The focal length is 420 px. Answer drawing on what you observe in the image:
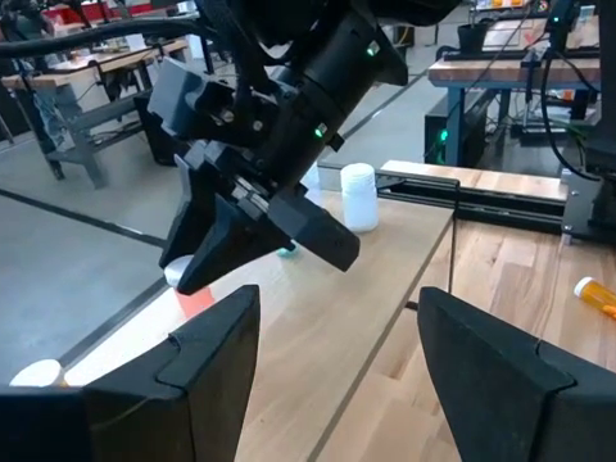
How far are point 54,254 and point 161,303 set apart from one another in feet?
8.27

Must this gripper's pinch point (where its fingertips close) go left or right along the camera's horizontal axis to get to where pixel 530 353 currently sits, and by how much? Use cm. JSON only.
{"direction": "right", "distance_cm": 2.7}

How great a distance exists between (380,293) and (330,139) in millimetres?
144

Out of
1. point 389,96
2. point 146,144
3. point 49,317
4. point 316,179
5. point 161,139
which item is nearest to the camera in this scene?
point 316,179

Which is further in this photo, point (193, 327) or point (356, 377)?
point (356, 377)

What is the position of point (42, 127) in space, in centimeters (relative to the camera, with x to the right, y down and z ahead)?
(-213.9, -83.3, 334.1)

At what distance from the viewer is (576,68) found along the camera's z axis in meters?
1.32

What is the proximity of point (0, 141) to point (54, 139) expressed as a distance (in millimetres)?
1497

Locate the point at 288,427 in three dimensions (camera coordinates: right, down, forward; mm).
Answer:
(-12, 121, 252)

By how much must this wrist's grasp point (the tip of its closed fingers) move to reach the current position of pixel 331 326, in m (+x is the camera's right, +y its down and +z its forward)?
(0.008, 0.053, 0.208)

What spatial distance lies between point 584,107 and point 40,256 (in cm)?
334.2

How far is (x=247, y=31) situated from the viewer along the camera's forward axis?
0.717 ft

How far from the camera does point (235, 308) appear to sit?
0.09 meters

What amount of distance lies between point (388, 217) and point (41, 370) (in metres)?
0.32

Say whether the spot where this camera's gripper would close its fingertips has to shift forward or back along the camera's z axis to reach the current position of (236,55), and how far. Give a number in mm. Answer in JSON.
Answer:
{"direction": "forward", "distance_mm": 106}

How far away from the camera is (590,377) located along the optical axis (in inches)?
2.43

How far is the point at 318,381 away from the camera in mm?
278

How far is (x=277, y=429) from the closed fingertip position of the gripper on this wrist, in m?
0.18

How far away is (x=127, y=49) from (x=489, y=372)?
3749 mm

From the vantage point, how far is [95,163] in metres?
3.21

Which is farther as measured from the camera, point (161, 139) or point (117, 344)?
point (161, 139)

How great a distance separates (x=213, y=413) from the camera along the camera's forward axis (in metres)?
0.07

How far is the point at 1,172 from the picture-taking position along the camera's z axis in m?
3.87

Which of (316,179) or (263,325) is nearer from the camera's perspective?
(263,325)

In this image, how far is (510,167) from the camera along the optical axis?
2234 mm

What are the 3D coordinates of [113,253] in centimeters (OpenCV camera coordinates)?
(-112.2, 13.0, 239.4)

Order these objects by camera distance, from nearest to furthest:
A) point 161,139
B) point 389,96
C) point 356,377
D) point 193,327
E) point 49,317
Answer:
1. point 193,327
2. point 356,377
3. point 49,317
4. point 161,139
5. point 389,96
